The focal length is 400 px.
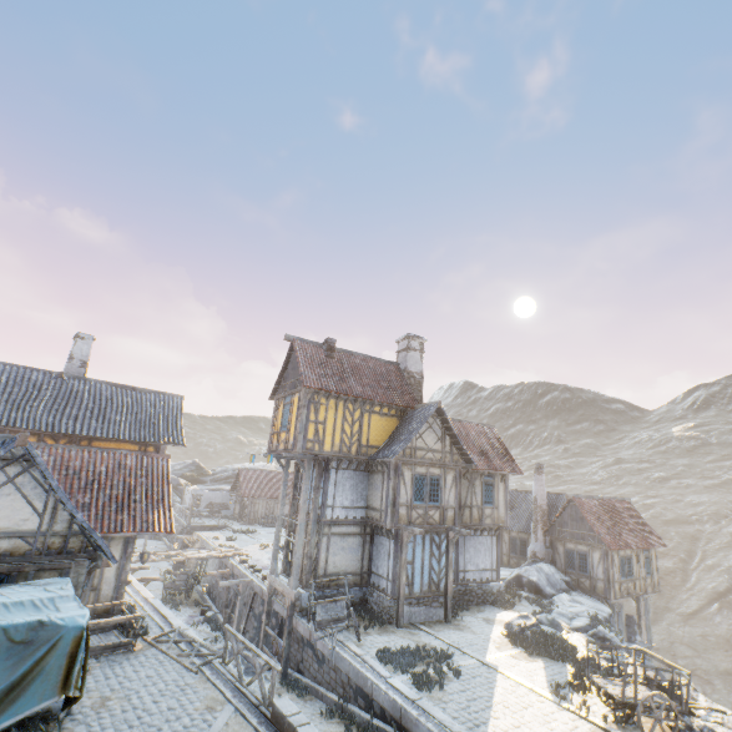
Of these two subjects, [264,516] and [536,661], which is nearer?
[536,661]

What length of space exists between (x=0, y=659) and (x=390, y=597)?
46.0 feet

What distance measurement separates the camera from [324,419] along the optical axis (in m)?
19.1

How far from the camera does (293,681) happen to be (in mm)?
15757

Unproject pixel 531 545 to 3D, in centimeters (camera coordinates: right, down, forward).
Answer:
(1201, 1309, 2822)

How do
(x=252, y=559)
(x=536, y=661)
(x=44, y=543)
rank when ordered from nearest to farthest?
(x=44, y=543) < (x=536, y=661) < (x=252, y=559)

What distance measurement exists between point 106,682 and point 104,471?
7.73 metres

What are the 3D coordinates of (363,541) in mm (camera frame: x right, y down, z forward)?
(-86, 8800, 19576)

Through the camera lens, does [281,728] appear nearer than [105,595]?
Yes

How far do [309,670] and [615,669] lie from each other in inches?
450

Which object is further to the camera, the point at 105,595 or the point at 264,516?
the point at 264,516

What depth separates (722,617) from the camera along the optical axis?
3765 centimetres

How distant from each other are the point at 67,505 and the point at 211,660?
682cm

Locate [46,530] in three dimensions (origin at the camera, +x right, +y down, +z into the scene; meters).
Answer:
(-8.13, 4.26, 10.32)

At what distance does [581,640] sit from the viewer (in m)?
15.9

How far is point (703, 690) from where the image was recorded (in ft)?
101

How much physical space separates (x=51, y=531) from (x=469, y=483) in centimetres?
1806

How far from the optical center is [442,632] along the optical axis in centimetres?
1661

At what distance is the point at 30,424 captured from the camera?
18005 mm

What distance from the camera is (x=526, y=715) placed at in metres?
10.9

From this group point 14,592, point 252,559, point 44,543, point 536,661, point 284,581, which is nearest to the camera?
point 14,592

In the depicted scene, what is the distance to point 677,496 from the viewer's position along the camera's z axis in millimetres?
63440

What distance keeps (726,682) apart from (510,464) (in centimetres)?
3023
